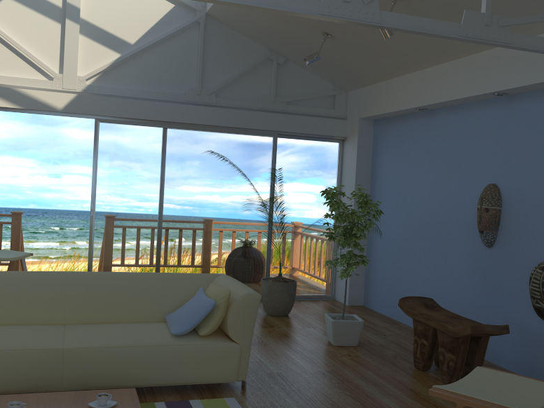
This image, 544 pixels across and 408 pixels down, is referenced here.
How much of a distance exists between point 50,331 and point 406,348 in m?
3.00

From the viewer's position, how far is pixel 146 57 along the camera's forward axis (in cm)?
686

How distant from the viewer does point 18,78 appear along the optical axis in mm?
6426

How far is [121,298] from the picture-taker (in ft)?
14.5

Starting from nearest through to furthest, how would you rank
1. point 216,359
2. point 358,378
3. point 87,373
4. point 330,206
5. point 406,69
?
point 87,373 → point 216,359 → point 358,378 → point 330,206 → point 406,69

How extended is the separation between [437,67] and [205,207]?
2.98 meters

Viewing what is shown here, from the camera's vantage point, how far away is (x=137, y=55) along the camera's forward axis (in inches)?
269

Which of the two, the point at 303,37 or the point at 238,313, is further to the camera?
the point at 303,37

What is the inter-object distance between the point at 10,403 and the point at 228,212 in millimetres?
4380

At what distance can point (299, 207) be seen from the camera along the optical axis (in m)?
7.51

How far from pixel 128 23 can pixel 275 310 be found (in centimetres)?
347

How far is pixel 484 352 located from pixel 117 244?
160 inches

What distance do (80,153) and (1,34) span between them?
676 centimetres

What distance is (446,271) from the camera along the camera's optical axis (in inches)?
227

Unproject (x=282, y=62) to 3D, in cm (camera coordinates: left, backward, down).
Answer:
(-12, -728, -166)

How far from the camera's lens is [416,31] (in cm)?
336

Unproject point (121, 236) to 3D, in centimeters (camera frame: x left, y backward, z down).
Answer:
(164, -684, 36)

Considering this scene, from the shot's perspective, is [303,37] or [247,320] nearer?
[247,320]

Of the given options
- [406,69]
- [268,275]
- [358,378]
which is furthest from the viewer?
[268,275]

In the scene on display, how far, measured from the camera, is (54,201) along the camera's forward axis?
12849 mm

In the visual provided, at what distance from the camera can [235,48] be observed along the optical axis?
7.16 meters

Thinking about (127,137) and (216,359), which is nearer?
(216,359)

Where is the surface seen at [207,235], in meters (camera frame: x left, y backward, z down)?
(0.73, -7.13, 0.36)
